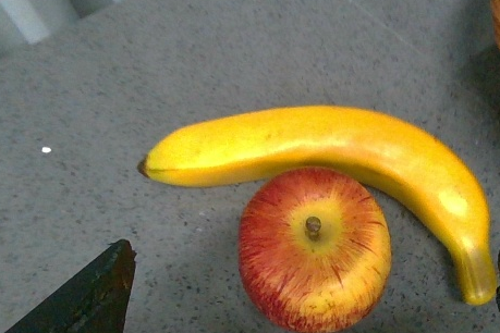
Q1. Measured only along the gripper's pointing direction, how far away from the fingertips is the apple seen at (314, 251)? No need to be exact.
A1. 5 cm forward.

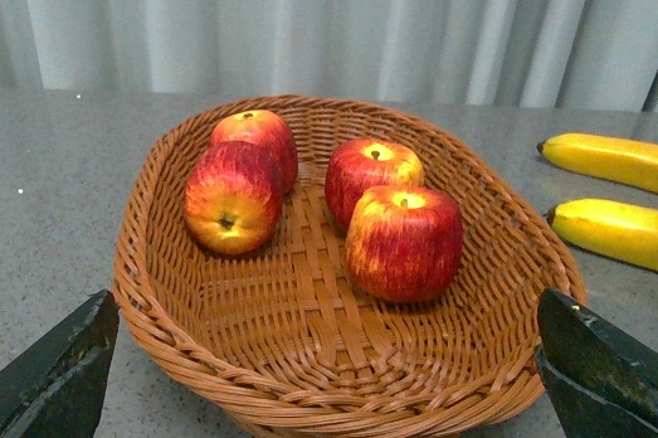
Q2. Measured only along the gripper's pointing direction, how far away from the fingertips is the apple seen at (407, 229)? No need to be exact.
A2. 15 cm forward.

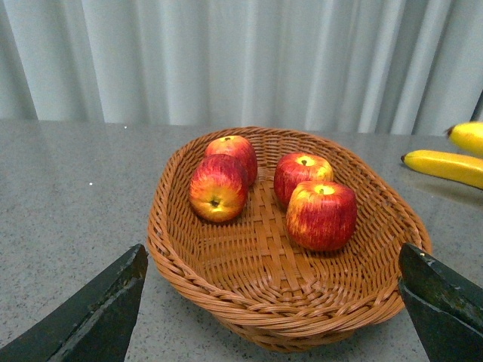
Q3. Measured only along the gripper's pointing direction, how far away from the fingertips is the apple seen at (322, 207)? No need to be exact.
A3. 15 cm forward.

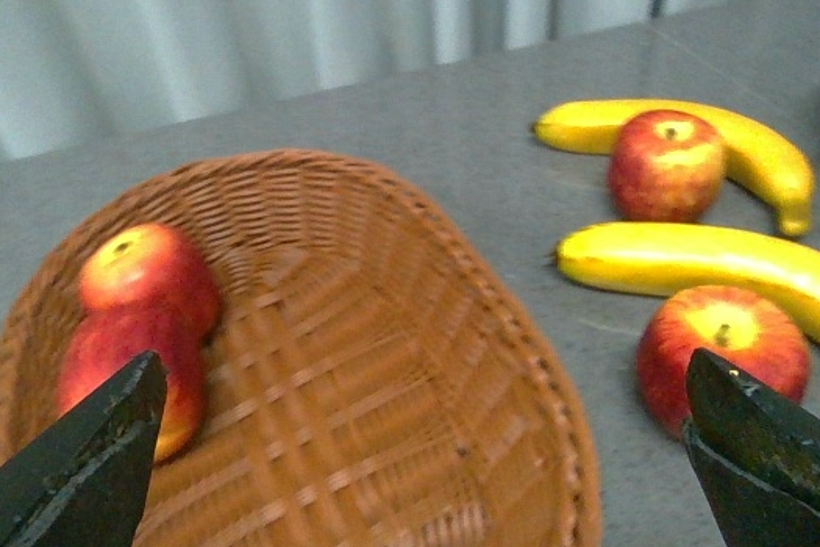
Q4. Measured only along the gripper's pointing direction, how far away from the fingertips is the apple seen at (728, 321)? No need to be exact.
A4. 14 cm forward.

